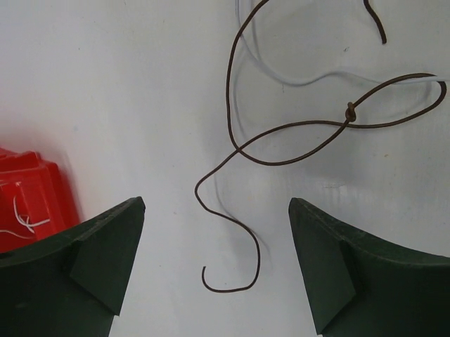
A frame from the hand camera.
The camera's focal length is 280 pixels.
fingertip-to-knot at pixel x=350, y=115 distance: 8.3 cm
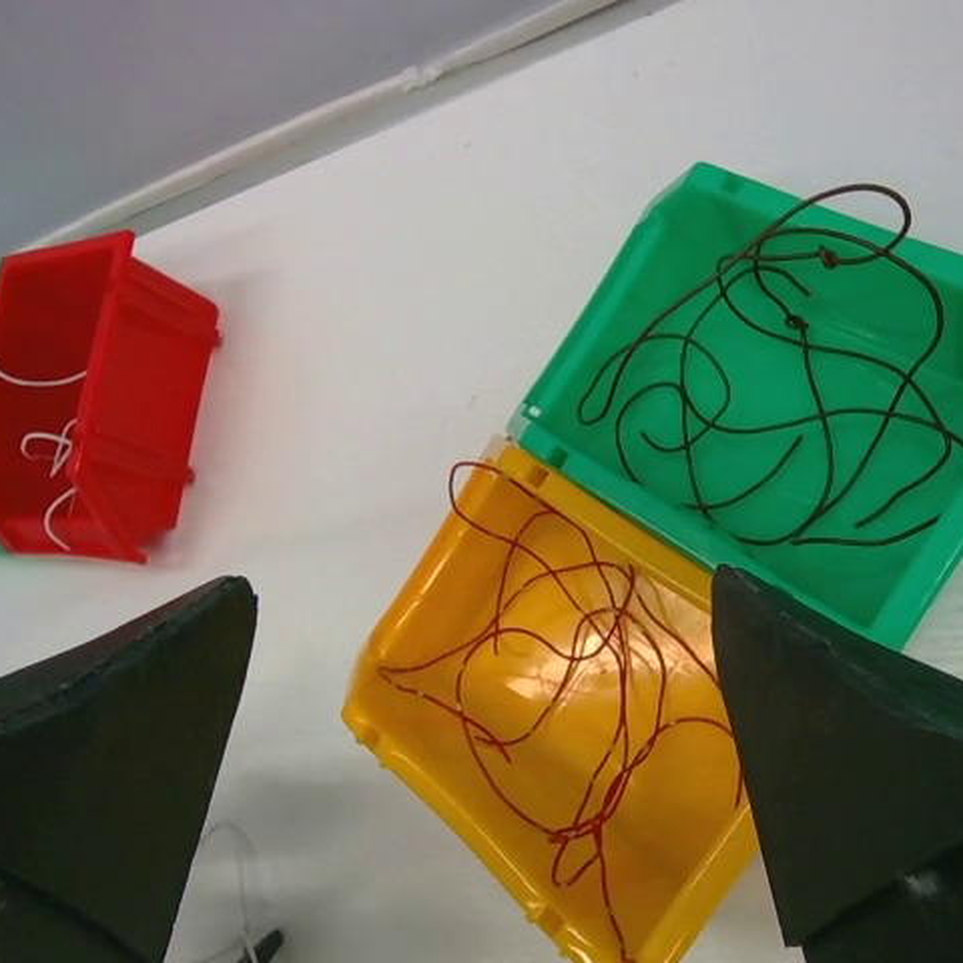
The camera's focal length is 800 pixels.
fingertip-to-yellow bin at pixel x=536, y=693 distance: 20.0 cm
